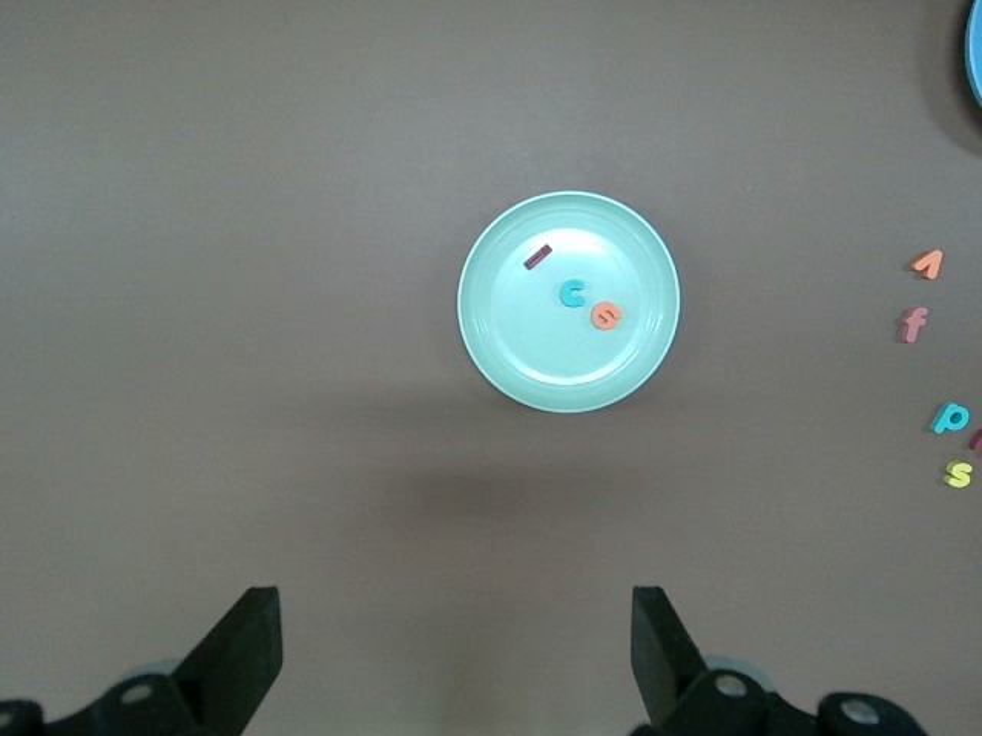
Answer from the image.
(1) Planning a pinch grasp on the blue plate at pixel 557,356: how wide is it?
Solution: about 19.6 cm
